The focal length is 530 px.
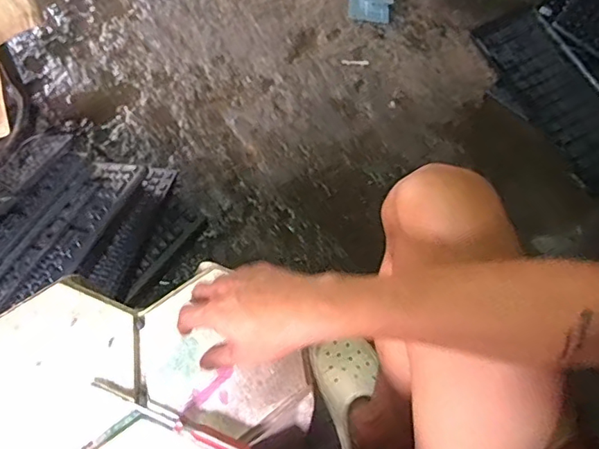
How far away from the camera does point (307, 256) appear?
94.8 cm

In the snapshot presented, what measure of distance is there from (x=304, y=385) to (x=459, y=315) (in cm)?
25.7

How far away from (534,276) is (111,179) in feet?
2.30

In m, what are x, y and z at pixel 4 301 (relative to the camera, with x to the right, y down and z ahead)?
(-0.447, 0.116, 0.761)

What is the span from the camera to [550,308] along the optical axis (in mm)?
407

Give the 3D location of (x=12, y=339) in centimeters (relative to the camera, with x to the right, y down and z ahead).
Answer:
(-33.1, 13.3, 58.3)

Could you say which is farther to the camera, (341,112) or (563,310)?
(341,112)

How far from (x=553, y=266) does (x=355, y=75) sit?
814 millimetres

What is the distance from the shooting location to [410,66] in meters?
1.18

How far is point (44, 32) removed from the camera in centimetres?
111.1

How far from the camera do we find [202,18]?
118.2 cm

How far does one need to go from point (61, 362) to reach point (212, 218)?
42.4 centimetres

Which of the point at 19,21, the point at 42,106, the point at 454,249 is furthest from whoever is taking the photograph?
the point at 42,106

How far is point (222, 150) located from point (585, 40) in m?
0.82

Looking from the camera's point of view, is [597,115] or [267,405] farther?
[597,115]

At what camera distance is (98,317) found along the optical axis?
61.5 cm

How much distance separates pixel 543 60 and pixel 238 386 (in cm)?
99.0

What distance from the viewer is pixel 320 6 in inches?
48.51

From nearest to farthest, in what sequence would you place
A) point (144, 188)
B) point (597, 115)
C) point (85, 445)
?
point (85, 445), point (144, 188), point (597, 115)

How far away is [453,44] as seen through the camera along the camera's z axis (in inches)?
47.58

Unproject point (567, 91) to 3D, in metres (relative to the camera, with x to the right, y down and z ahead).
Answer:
(0.560, -0.283, 1.163)

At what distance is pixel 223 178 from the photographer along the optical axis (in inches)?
39.29

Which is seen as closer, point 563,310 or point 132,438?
point 563,310
